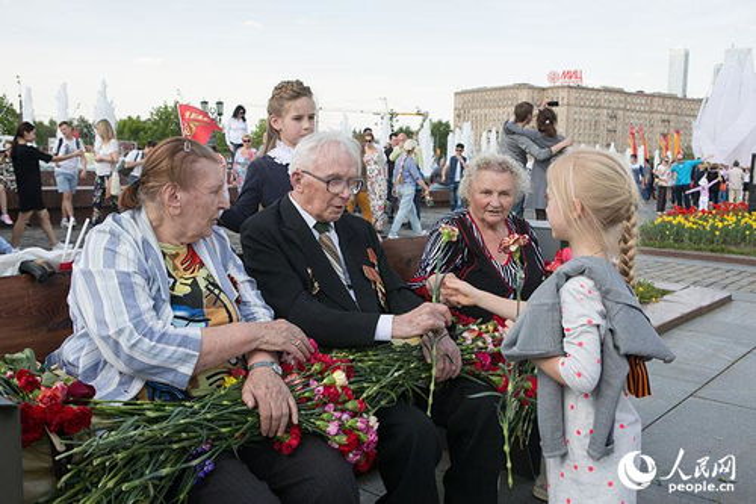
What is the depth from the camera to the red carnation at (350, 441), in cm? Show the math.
Edges: (353, 432), (346, 455)
Actual size parallel to the image plane ≈ 7.5 cm
Size in the image = sqrt((353 - 346)^2 + (455 - 432)^2) = 24 px
Focal length ≈ 710 px
Distance from the camera = focal length * actual size / size in the image = 710 * 7.5 / 24 = 221.9 cm
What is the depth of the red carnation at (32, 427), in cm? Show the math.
Edges: (26, 402), (29, 444)
Actual size parallel to the image plane ≈ 10.7 cm
Size in the image = sqrt((29 - 26)^2 + (444 - 402)^2) = 42 px
Distance from the camera = focal length * actual size / size in the image = 710 * 10.7 / 42 = 180.9 cm
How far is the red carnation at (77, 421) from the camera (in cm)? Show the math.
Edges: (75, 405), (75, 433)
Actual size parallel to the image plane ≈ 7.3 cm
Size in the image = 433 - 405 = 28 px
Distance from the camera = focal length * actual size / size in the image = 710 * 7.3 / 28 = 185.1 cm
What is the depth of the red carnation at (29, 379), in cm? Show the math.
Edges: (16, 380), (40, 380)
Actual size parallel to the image plane ≈ 6.9 cm
Size in the image = 40 - 16 = 24 px
Distance from the camera = focal length * actual size / size in the image = 710 * 6.9 / 24 = 204.1 cm
